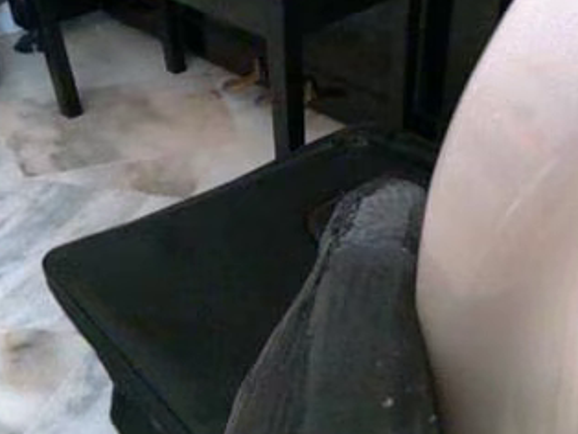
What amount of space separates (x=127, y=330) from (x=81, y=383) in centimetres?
30.2

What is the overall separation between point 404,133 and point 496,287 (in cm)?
94.0

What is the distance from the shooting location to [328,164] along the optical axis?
3.029 feet

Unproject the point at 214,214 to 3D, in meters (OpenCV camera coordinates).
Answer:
(-0.079, -0.004, 0.844)

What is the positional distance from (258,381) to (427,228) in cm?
1.9

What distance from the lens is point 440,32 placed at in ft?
3.52

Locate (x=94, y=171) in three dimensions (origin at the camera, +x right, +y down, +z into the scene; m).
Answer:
(-0.319, -0.077, 1.312)

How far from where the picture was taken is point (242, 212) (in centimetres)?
84.6

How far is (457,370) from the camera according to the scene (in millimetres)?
63

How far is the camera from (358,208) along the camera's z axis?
0.08 meters

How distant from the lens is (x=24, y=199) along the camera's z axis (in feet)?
4.14

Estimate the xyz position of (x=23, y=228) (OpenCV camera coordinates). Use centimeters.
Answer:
(-39.7, 1.7, 120.3)

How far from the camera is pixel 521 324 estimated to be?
0.188 ft

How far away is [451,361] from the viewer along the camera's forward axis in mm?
63

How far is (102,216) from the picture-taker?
3.995 feet

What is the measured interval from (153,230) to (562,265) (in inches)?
30.92
